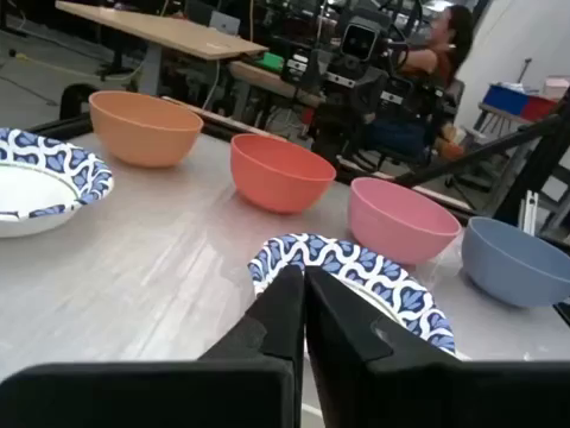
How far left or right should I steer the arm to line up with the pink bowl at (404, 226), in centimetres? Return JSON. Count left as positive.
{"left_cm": -15.6}
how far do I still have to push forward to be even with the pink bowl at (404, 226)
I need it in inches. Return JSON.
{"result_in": 13.4}
